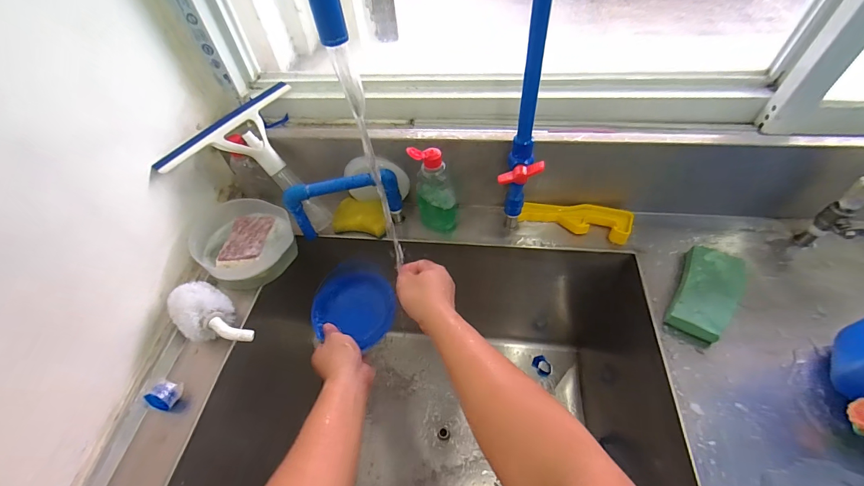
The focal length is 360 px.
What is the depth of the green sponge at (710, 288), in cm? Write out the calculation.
Opposite edges: (721, 251), (692, 336)
Physical span across the line of sight ≈ 13.0 cm
Span in pixels = √((721 - 692)² + (336 - 251)²) = 90 px
Distance = focal length · physical span / span in pixels = 360 · 13.0 / 90 = 52.0 cm
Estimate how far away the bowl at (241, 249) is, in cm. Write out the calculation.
Opposite edges: (188, 244), (297, 244)
Physical span across the line of sight ≈ 18.4 cm
Span in pixels = 297 - 188 = 109 px
Distance = focal length · physical span / span in pixels = 360 · 18.4 / 109 = 60.8 cm
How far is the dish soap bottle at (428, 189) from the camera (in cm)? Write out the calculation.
Opposite edges: (426, 148), (443, 233)
Physical span across the line of sight ≈ 14.0 cm
Span in pixels = √((443 - 426)² + (233 - 148)²) = 87 px
Distance = focal length · physical span / span in pixels = 360 · 14.0 / 87 = 57.9 cm
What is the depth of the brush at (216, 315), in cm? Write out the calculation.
Opposite edges: (167, 297), (254, 337)
Physical span across the line of sight ≈ 13.6 cm
Span in pixels = √((254 - 167)² + (337 - 297)²) = 96 px
Distance = focal length · physical span / span in pixels = 360 · 13.6 / 96 = 51.0 cm
